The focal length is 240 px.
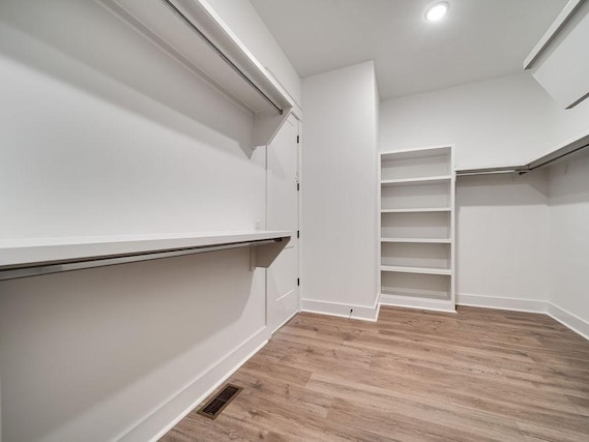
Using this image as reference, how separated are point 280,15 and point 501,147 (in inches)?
110

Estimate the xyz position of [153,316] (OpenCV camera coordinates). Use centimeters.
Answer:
(-65, 44, 113)

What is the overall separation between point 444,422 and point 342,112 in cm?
263

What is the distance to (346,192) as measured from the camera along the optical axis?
103 inches

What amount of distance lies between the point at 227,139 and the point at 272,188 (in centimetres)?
69

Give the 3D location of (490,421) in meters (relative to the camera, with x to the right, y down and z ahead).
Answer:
(0.99, 1.02, 1.22)

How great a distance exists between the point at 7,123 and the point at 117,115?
332 millimetres

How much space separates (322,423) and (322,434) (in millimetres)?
60

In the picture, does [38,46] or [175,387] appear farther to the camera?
[175,387]

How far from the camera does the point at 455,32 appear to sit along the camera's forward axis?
2143 mm

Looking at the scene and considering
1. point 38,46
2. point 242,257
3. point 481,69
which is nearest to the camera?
point 38,46

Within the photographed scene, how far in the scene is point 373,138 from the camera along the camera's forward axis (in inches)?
98.4

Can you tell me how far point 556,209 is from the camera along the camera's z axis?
2532 mm

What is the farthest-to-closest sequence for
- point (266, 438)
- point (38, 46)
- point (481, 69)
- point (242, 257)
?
point (481, 69) > point (242, 257) > point (266, 438) > point (38, 46)

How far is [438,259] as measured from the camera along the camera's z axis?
9.58ft

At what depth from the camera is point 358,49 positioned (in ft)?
7.74

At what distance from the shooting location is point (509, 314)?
265cm

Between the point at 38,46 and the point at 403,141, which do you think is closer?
the point at 38,46

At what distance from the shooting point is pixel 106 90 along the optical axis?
94 centimetres

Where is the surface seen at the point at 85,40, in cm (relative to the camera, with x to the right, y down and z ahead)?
(-74, -64, 87)

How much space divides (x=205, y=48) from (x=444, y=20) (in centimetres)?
211

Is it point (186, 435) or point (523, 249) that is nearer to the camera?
point (186, 435)

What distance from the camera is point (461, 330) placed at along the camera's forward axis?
2.24 m
